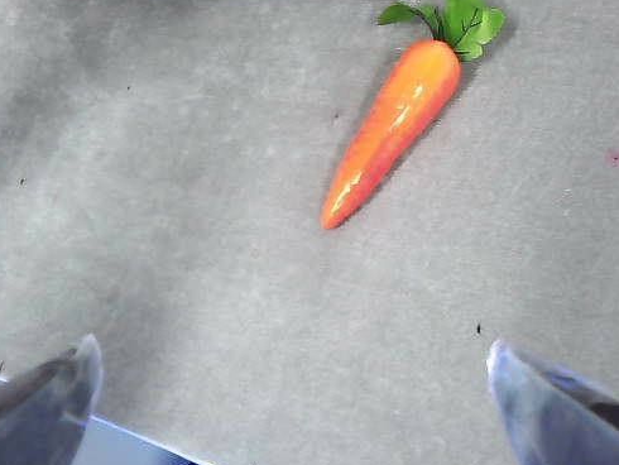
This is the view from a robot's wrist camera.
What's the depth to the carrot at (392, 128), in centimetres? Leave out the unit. 36.9
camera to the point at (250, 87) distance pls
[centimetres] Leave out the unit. 45.1
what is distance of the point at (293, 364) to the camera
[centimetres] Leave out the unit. 36.5
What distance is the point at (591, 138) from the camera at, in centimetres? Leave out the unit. 35.8
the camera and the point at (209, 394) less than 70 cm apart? Yes.
